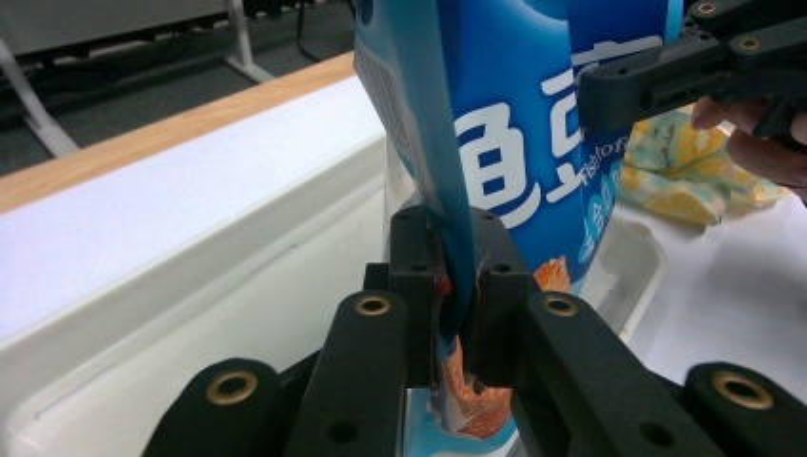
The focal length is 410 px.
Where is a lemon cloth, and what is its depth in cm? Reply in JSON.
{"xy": [684, 181], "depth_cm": 31.6}
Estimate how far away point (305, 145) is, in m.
0.36
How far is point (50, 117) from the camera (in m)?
1.39
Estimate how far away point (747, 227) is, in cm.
32.7
